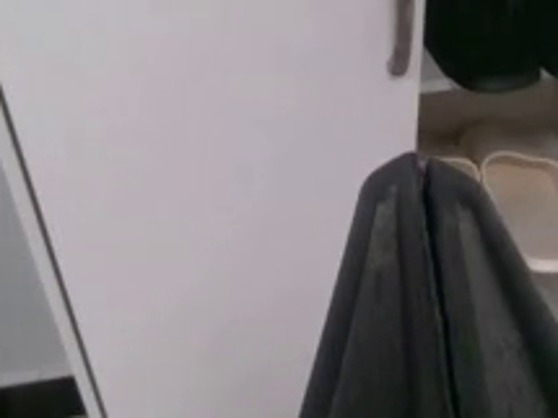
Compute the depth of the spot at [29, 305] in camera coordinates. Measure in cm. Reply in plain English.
The spot at [29, 305] appears at a camera distance of 94 centimetres.
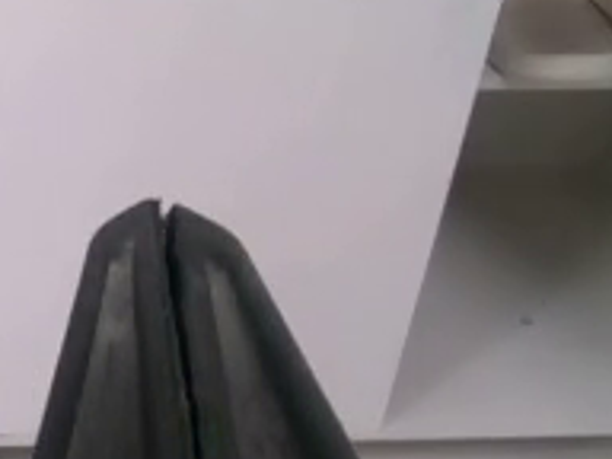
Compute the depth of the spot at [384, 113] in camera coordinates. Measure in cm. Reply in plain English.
The spot at [384, 113] appears at a camera distance of 51 centimetres.
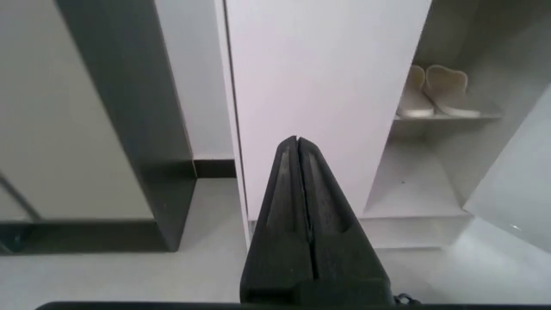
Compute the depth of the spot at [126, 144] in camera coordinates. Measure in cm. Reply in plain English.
The spot at [126, 144] appears at a camera distance of 46 centimetres.
